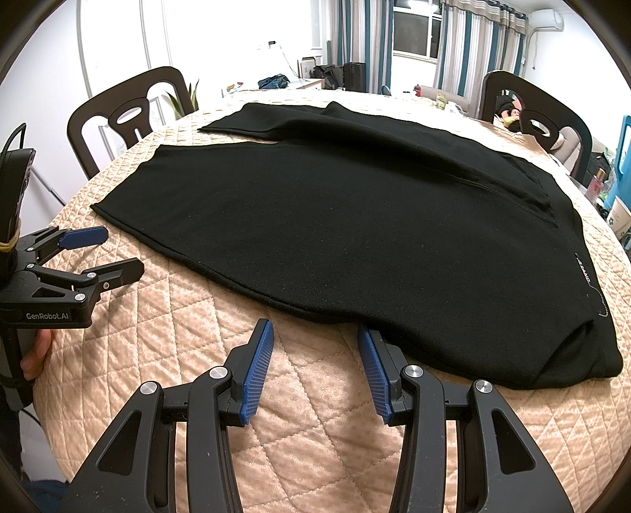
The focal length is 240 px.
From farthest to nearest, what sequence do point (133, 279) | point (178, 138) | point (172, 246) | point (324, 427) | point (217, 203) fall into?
point (178, 138)
point (217, 203)
point (172, 246)
point (133, 279)
point (324, 427)

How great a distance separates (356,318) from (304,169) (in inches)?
6.18

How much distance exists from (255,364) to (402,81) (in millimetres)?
4215

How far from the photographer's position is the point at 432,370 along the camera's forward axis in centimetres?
10.9

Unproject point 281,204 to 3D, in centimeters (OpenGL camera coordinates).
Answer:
(-2.4, 4.8, -18.4)

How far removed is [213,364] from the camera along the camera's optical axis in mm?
114

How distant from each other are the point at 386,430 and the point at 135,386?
13.8 centimetres

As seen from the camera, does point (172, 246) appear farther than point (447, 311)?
Yes

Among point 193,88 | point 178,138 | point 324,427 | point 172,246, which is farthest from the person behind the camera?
point 193,88

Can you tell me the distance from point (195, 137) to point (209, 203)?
0.755 ft

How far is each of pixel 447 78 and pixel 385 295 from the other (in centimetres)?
416.8

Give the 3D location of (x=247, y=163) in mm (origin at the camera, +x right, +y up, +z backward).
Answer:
(-70, 108, -233)

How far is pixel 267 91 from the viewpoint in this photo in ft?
1.759

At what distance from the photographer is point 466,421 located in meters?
0.060

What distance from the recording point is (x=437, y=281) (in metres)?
0.134

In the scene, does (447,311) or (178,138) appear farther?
(178,138)

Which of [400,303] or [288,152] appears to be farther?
[288,152]

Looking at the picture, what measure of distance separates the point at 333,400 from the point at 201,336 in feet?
0.260

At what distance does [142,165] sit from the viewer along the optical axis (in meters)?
0.273

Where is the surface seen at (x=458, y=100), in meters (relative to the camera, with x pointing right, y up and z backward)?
(2.003, 2.297, -2.325)

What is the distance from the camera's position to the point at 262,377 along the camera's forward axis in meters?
0.093

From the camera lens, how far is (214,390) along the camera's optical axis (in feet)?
0.223

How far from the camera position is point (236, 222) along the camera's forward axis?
0.174m
